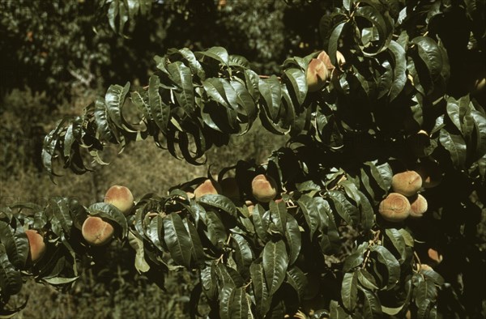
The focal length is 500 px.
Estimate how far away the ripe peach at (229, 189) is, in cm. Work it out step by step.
Edge pixels: (230, 177), (231, 199)
True size ≈ 8.0 cm
Apparent size = √((231 − 230)² + (199 − 177)²) = 22 px
Depth = focal length × true size / apparent size = 500 × 8.0 / 22 = 181.8 cm
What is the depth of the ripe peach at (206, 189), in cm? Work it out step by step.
Edge pixels: (193, 191), (217, 186)
True size ≈ 8.5 cm
Apparent size = √((217 − 193)² + (191 − 186)²) = 25 px
Depth = focal length × true size / apparent size = 500 × 8.5 / 25 = 170.0 cm
